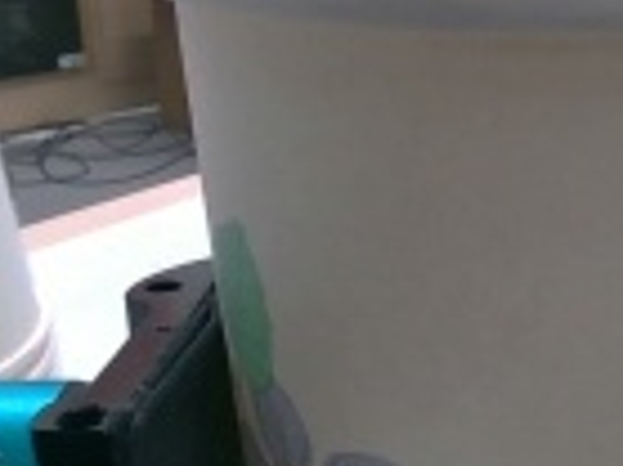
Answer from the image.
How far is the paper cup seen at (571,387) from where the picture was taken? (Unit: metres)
0.063m
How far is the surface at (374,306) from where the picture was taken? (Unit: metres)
0.066m
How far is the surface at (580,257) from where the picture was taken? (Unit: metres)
0.060m
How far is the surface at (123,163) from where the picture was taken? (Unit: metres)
2.615m
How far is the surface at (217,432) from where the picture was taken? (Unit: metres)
0.090m
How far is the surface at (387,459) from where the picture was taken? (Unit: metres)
0.071m
